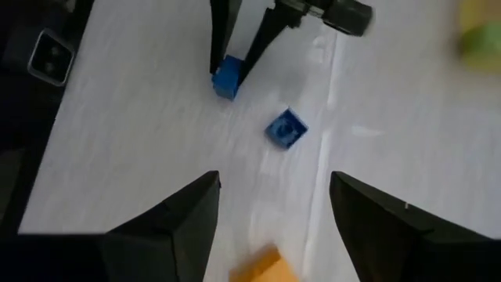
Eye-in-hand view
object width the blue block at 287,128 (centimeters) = 4
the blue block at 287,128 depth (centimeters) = 27
